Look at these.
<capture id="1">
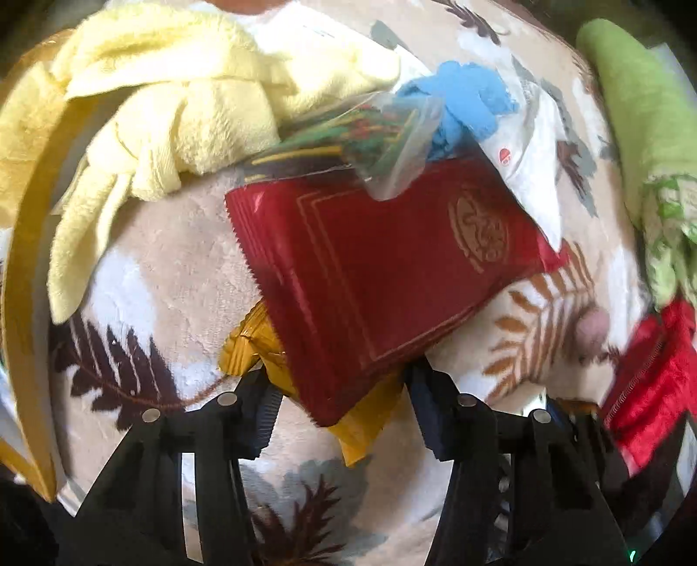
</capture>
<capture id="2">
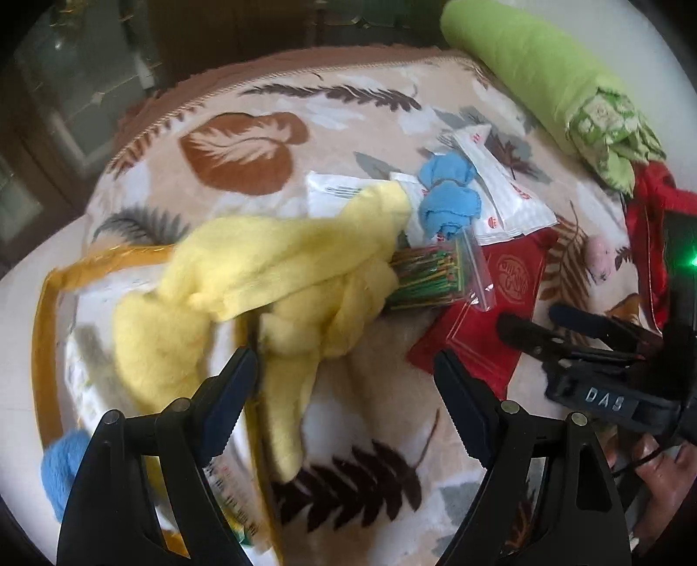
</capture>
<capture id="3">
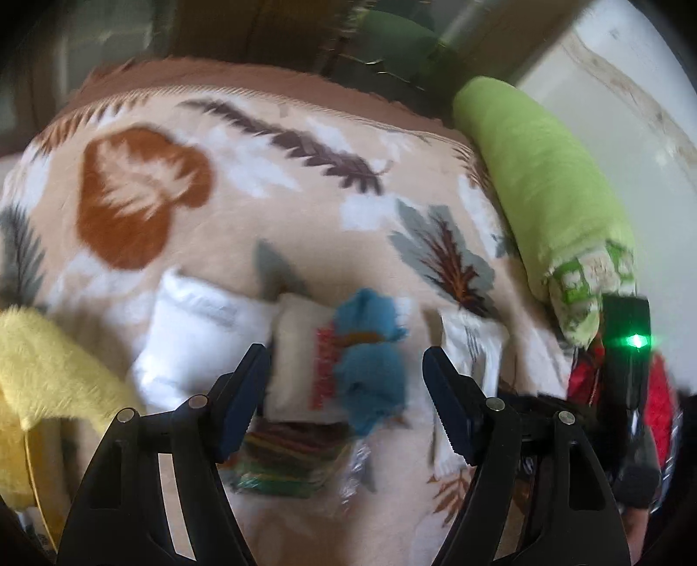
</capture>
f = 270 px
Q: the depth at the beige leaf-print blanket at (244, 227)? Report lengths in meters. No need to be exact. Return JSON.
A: {"result_m": 0.17}
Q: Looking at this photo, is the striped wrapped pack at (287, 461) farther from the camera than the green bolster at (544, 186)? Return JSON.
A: {"result": false}
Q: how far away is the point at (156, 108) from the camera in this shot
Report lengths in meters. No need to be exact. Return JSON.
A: {"result_m": 0.17}
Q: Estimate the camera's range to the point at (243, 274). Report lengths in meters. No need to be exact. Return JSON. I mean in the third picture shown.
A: {"result_m": 0.16}
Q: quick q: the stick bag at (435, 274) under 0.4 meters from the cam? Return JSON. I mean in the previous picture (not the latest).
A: {"result": true}
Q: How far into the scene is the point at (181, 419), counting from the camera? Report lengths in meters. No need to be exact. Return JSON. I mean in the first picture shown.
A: {"result_m": 0.07}
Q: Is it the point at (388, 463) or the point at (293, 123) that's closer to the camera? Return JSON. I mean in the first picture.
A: {"result": "point at (293, 123)"}
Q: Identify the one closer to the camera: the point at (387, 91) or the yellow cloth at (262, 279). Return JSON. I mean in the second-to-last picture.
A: {"result": "yellow cloth at (262, 279)"}
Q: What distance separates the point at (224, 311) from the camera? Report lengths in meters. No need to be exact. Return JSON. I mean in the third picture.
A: {"result_m": 0.14}
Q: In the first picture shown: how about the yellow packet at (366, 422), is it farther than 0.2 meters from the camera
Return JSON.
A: {"result": false}
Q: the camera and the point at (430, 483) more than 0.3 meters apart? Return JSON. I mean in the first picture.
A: {"result": false}
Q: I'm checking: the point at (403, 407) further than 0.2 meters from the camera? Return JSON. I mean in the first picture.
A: {"result": false}
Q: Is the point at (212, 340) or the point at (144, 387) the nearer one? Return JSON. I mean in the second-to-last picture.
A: {"result": "point at (144, 387)"}
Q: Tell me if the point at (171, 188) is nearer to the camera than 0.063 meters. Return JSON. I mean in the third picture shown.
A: {"result": false}
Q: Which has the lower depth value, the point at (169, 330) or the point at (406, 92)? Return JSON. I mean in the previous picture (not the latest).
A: {"result": "point at (169, 330)"}
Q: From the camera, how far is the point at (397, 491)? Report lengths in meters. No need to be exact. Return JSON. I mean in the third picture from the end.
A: {"result_m": 0.13}
